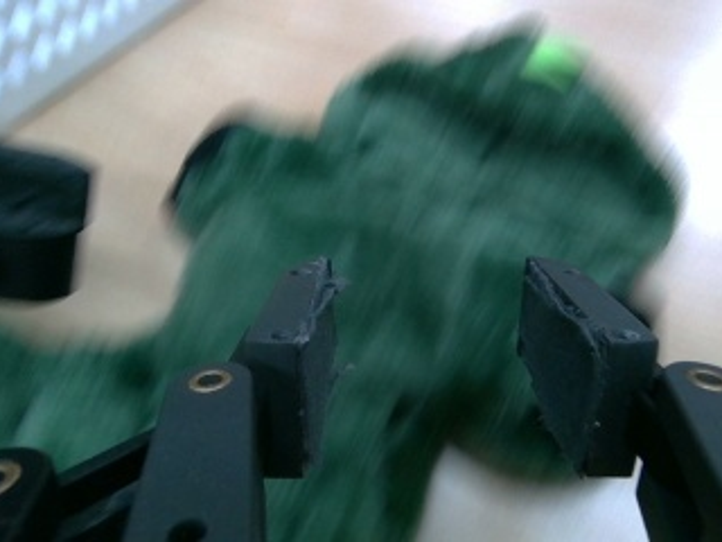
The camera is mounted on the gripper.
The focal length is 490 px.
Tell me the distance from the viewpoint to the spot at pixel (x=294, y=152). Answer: 0.172 m
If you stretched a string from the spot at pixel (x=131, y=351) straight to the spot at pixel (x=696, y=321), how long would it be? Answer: 0.180 m
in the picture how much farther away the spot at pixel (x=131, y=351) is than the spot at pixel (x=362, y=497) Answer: 0.034 m
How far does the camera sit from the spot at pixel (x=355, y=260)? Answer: 0.145 m
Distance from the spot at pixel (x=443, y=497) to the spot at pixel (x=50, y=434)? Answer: 0.114 m
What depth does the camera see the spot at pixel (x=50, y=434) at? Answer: 0.146 m
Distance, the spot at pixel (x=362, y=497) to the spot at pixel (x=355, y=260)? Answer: 0.064 m
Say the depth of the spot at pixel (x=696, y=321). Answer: 0.148 m
